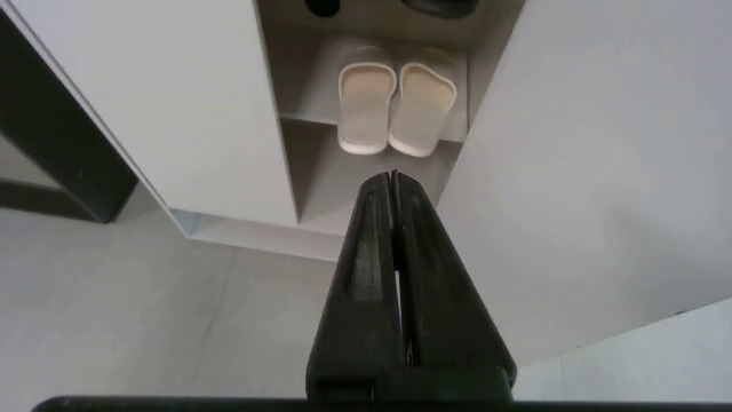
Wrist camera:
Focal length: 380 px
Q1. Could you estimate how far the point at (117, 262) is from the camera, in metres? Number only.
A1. 0.827

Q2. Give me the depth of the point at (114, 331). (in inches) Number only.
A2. 29.6

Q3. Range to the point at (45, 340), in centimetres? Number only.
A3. 74.4

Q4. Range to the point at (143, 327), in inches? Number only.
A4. 29.7

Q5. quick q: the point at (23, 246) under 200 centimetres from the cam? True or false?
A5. true

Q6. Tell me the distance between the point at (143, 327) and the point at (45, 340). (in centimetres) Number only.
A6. 19.2

